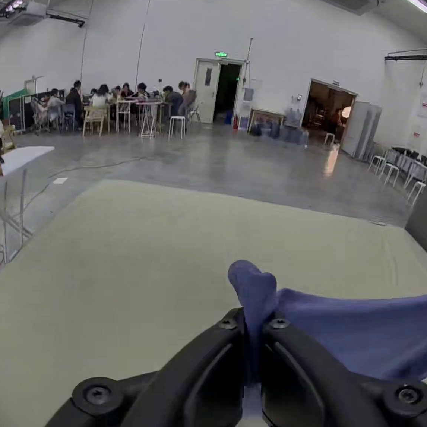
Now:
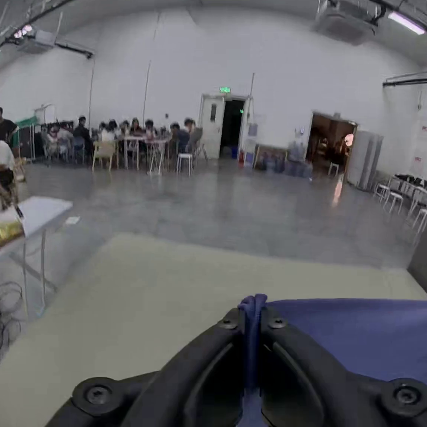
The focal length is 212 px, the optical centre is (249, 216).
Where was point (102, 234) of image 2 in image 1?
[90, 192]
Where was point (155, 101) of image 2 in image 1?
[148, 67]
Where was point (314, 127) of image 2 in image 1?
[311, 95]
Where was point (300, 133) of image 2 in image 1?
[297, 100]
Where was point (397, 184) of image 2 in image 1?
[394, 157]
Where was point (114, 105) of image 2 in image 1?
[106, 72]
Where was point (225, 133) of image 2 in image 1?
[219, 98]
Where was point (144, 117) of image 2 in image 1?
[137, 81]
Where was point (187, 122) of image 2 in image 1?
[181, 85]
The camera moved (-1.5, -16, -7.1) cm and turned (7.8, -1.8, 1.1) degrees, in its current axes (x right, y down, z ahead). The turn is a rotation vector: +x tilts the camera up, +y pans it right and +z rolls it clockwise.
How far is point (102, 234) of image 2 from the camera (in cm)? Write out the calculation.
In image 1: (90, 192)
Lens distortion: too large to triangulate
Depth ≈ 194.3 cm
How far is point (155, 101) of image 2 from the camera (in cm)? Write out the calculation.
In image 1: (148, 67)
Lens distortion: too large to triangulate
Depth ≈ 580.6 cm
